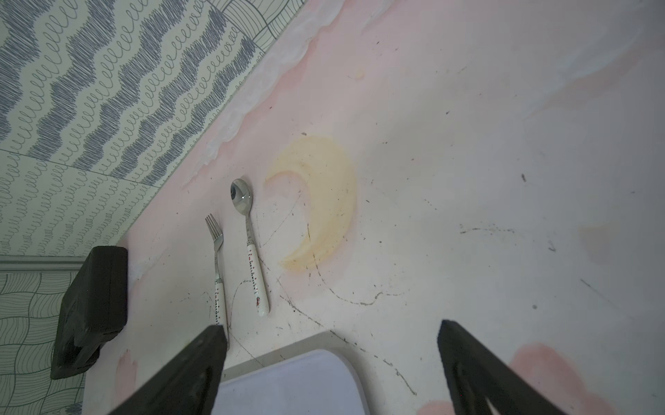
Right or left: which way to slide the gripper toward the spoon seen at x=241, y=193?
Left
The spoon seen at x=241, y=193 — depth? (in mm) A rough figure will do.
324 millimeters
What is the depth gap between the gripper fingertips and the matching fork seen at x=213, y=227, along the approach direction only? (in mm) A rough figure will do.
252 millimeters
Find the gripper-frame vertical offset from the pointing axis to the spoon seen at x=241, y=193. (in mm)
Down by 46 millimeters
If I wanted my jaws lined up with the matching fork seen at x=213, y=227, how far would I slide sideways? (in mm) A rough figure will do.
Left by 187 millimeters
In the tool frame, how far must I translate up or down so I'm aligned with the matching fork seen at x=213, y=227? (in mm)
Down by 109 millimeters
